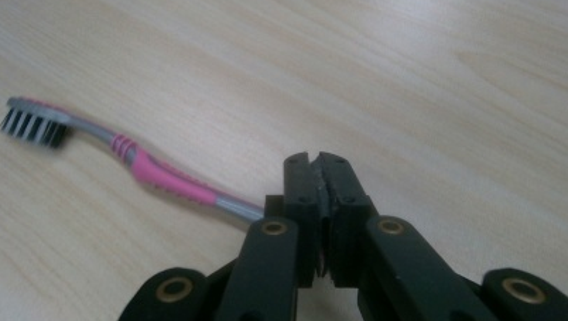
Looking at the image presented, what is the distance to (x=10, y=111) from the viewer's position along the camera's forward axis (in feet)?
0.445

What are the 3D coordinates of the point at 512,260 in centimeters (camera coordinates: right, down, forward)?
(8.2, 3.6, 11.0)

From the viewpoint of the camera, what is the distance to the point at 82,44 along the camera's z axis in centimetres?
15.5

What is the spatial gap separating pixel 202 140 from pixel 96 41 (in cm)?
8.4

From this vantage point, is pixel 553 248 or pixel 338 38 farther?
pixel 338 38

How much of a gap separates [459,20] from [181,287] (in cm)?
17.4

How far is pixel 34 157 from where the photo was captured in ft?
0.431

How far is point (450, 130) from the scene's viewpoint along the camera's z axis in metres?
0.130

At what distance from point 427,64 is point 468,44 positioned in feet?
0.082

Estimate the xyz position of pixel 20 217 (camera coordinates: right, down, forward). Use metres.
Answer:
(-0.104, 0.022, 0.121)

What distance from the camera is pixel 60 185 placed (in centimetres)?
12.6

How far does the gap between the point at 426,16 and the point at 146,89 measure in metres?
0.144

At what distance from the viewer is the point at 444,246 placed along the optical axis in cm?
11.2

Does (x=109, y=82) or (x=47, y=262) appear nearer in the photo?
(x=47, y=262)

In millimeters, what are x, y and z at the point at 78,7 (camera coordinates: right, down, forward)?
(-112, -83, 165)

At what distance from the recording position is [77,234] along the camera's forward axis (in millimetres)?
118

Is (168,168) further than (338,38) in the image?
No

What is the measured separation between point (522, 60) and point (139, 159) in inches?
7.05

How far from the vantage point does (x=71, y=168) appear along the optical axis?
5.07 inches

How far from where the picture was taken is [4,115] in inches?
5.51
